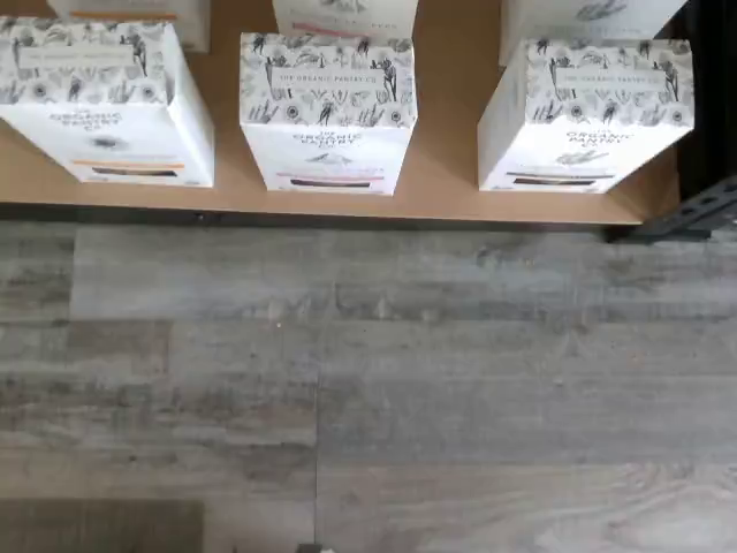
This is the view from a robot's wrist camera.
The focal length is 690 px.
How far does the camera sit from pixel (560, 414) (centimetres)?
Depth: 70.7 centimetres.
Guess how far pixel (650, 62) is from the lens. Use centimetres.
I'd estimate 48.8 centimetres.
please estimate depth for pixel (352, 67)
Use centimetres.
47.9 centimetres from the camera.
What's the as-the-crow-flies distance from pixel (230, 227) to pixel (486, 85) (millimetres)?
I'd say 292 millimetres.
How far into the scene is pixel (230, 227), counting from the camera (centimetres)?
Maybe 71.5 centimetres.
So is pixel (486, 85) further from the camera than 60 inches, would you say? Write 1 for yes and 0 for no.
0
